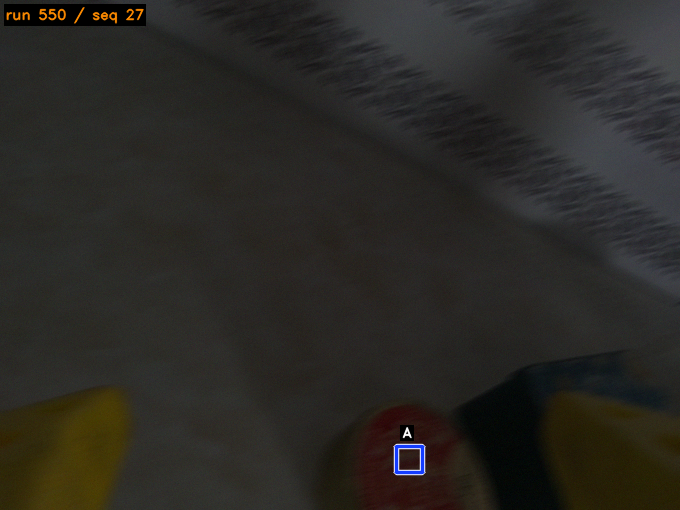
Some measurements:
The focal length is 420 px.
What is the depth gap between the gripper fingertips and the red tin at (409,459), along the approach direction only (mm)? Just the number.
97
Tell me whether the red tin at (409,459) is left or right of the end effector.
right
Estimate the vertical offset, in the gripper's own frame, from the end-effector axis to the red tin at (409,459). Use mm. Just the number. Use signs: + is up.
-139
